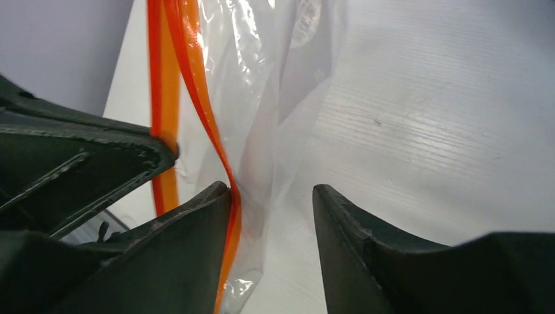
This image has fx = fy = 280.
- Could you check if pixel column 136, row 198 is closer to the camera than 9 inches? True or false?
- false
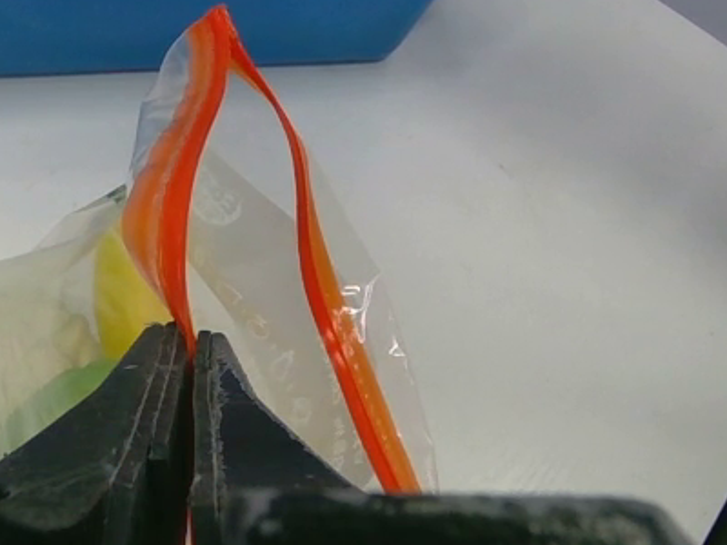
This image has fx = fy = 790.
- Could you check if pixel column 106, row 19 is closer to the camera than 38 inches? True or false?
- true
